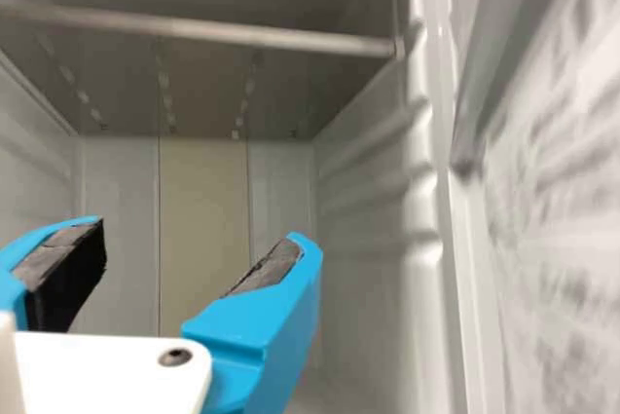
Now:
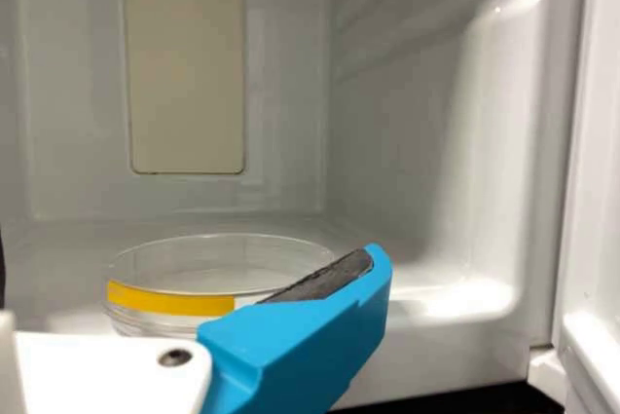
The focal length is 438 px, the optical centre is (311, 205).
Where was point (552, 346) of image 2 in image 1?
out of view
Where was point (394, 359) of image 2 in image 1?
out of view
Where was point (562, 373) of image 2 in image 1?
out of view
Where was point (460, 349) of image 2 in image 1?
out of view
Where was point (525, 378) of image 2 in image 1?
out of view
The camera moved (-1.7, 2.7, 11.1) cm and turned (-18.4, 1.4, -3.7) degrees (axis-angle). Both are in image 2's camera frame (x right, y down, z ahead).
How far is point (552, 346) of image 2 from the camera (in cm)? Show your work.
In image 1: out of view, so can't triangulate
Estimated depth: about 17.2 cm
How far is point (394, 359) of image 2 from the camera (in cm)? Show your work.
In image 1: out of view, so can't triangulate
Estimated depth: about 16.0 cm
